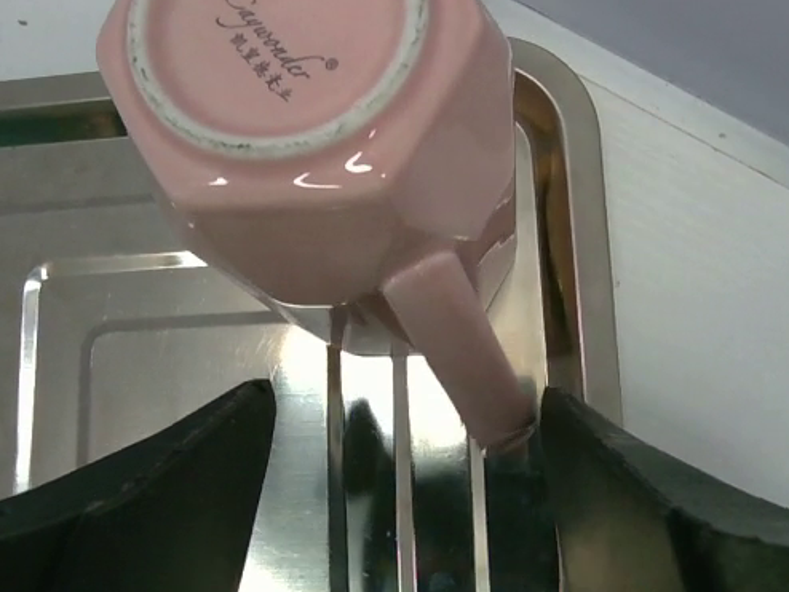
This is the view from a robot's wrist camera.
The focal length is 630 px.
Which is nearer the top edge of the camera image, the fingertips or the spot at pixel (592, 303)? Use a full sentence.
The spot at pixel (592, 303) is closer to the top edge than the fingertips.
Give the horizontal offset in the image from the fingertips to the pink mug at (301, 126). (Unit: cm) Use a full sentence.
The side offset from the fingertips to the pink mug at (301, 126) works out to 1.3 centimetres to the left.
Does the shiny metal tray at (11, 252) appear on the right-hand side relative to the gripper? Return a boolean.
false
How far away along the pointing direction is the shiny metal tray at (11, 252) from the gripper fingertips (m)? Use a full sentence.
Depth-wise, along the approach, the shiny metal tray at (11, 252) lies in front of the fingers by 0.077 metres.
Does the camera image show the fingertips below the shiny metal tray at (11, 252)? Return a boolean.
True.
